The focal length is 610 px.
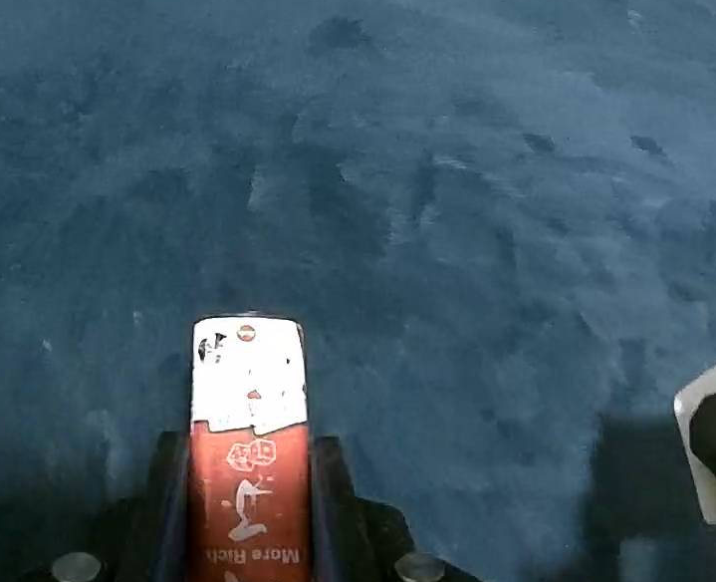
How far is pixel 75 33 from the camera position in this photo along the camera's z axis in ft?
0.695

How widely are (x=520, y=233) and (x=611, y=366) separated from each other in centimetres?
5.8

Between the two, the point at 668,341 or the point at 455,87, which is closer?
the point at 668,341

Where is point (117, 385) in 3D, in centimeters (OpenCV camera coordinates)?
(-6.4, 2.5, 15.2)

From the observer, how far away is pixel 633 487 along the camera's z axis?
18.2 cm

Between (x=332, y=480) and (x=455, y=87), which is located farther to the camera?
(x=455, y=87)

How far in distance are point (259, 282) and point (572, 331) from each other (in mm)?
109

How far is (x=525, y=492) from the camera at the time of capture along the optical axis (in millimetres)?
171

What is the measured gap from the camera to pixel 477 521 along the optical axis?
163mm

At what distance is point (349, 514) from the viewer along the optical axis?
94 mm

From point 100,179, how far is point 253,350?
10.0 centimetres

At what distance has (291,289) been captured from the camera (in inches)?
7.19

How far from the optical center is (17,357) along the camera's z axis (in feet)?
0.481

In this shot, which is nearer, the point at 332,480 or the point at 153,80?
the point at 332,480

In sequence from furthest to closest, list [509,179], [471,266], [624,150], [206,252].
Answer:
[624,150], [509,179], [471,266], [206,252]

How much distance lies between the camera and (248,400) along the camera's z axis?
11.3 centimetres

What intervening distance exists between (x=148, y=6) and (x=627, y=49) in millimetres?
274

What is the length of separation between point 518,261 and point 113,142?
0.146m

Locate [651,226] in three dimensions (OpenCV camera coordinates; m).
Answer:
(0.130, -0.028, 0.247)

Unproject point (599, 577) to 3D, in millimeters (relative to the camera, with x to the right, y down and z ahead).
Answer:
(77, 86, 163)

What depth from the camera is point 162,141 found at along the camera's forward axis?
19.6 cm

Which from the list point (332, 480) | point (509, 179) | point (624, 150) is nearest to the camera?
point (332, 480)

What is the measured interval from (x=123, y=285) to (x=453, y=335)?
101 mm
